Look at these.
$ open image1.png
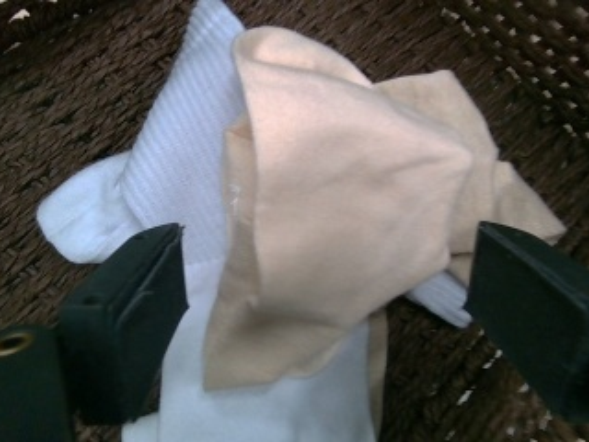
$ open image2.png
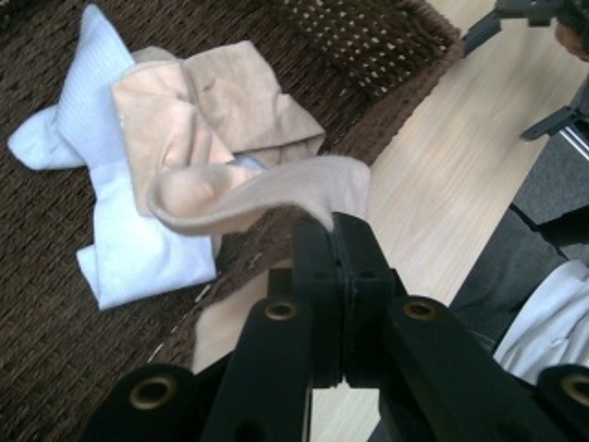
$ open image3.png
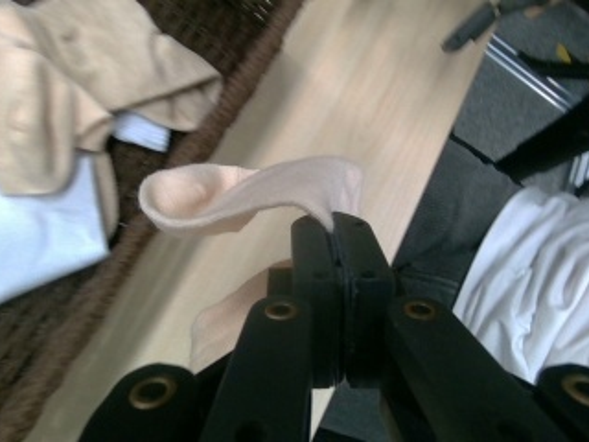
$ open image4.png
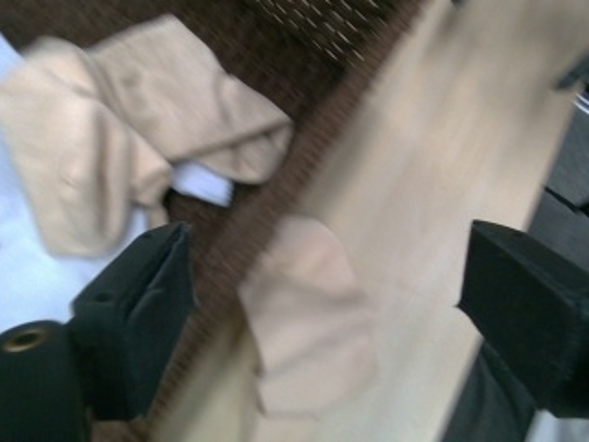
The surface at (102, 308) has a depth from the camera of 63 mm.
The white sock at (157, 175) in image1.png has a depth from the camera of 145 mm.
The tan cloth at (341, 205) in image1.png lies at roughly 124 mm from the camera.
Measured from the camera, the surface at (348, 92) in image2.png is 352 mm away.
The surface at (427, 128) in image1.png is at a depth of 132 mm.
